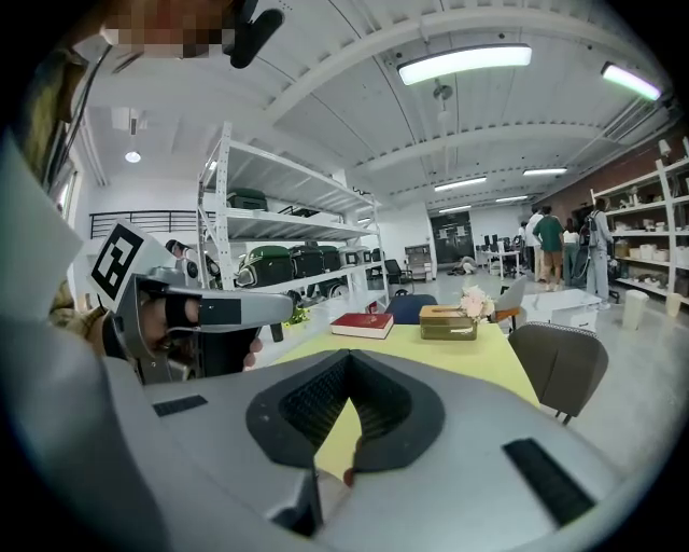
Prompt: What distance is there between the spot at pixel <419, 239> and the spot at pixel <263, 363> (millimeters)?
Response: roughly 5735 mm

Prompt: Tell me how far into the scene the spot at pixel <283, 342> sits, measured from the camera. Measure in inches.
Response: roughly 37.4 in

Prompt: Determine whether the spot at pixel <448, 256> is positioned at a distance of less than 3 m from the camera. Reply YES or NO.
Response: NO

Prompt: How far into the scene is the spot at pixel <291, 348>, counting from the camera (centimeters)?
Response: roughly 88.8 cm

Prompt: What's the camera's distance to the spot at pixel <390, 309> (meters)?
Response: roughly 1.033 m

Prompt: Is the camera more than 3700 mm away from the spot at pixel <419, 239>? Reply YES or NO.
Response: YES

